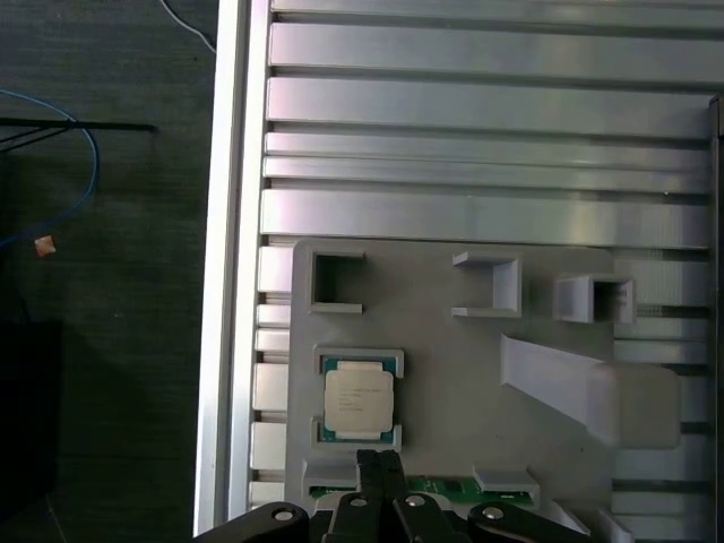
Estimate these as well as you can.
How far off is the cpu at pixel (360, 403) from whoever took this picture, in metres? I'd estimate 0.281 m.
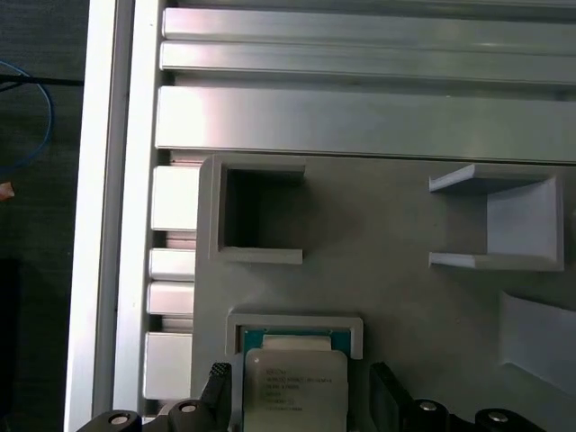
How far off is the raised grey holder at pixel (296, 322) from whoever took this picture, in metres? I'd estimate 0.151 m.
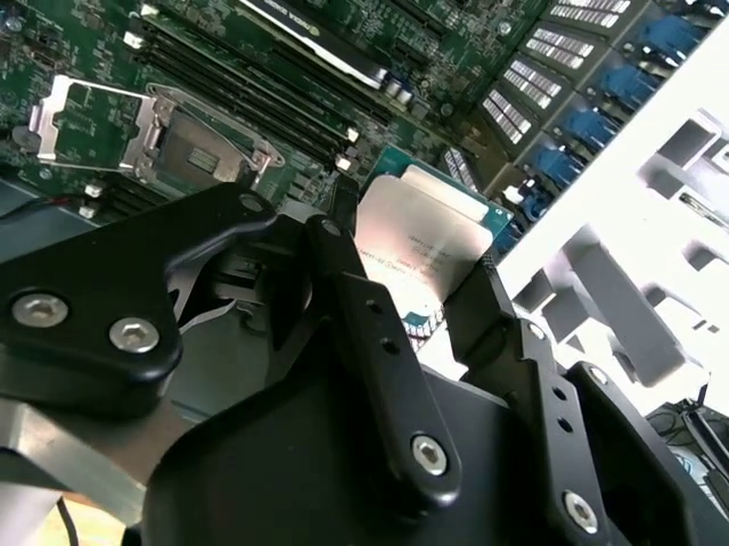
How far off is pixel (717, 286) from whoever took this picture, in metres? I'd estimate 0.385 m.
